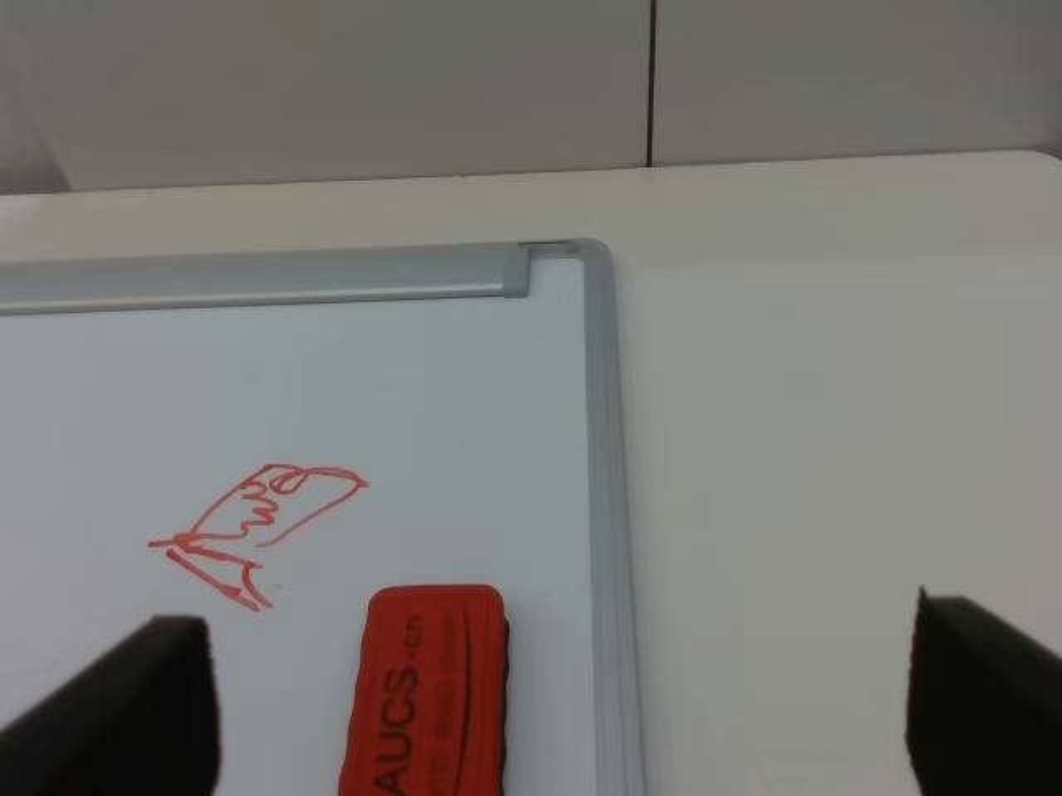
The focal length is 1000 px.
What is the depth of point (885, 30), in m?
0.644
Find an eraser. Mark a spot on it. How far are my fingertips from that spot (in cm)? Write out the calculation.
Where the fingertips would meet: at (566, 661), depth ≈ 12.0 cm
Eraser: at (423, 698), depth ≈ 38.1 cm
Forward = object depth − fingertip depth = 38.1 − 12.0 = 26.1 cm
Right of the fingertips ≈ -4.4 cm
Down from the fingertips ≈ 8.1 cm
Straight-line distance = √(forward² + right² + down²) = √(26.1² + (-4.4)² + 8.1²) = 27.7 cm
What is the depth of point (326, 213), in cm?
69.2
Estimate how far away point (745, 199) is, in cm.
66.2
